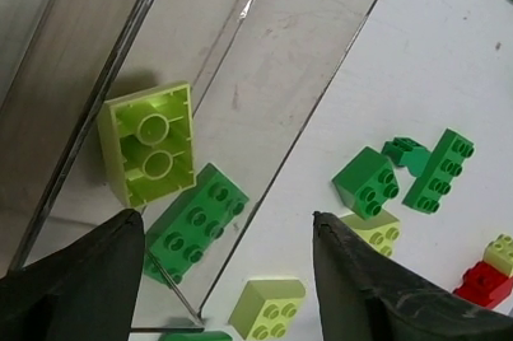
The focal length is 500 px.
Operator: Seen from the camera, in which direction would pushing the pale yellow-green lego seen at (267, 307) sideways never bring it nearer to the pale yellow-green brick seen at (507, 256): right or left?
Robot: left
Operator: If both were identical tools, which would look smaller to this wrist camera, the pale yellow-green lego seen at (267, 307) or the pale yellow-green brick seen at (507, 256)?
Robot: the pale yellow-green brick
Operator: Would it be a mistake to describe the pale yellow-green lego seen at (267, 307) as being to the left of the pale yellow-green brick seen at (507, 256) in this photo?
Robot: no
